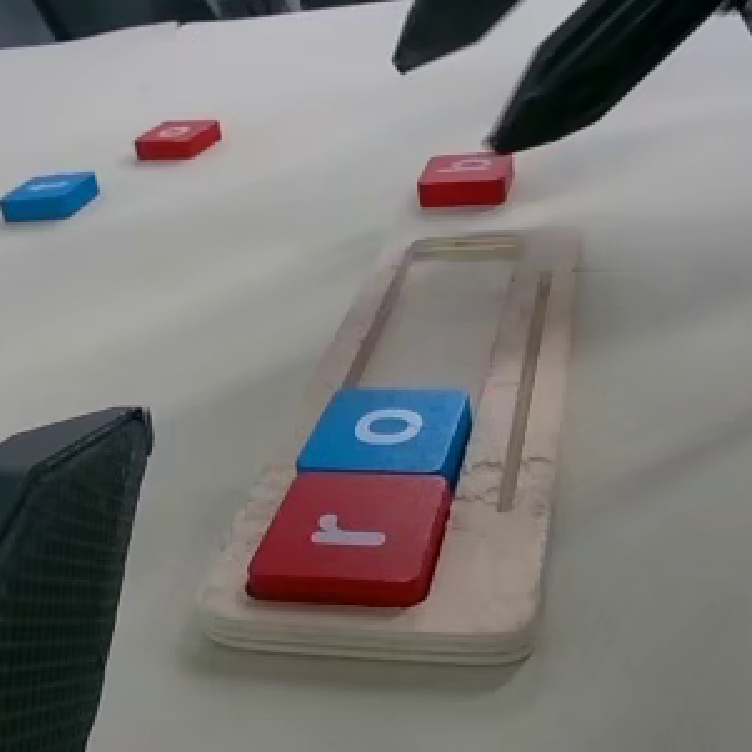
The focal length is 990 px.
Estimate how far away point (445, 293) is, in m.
0.256
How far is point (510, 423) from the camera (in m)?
0.196
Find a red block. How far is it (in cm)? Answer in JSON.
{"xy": [178, 138], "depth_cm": 42.1}
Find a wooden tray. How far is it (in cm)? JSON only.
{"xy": [478, 613], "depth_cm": 15.2}
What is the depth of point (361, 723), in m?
0.146
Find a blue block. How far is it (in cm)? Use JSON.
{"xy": [373, 430], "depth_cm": 19.1}
